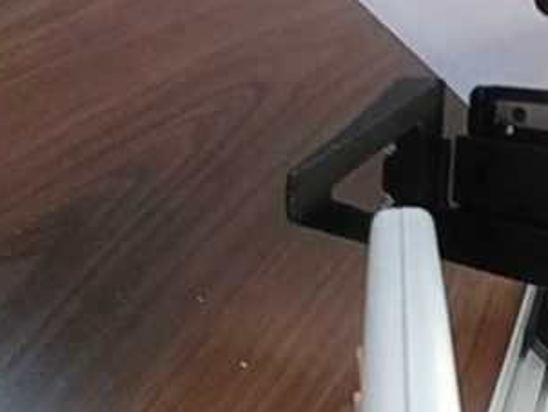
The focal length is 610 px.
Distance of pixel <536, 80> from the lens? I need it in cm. That's 63.4 centimeters.
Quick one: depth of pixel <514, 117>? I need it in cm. Maybe 20.3 centimeters.
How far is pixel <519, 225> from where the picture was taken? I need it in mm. 194 millimeters, roughly.
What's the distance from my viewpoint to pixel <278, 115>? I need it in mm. About 459 millimeters from the camera.
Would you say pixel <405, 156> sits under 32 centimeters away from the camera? yes
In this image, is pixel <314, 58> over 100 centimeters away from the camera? no
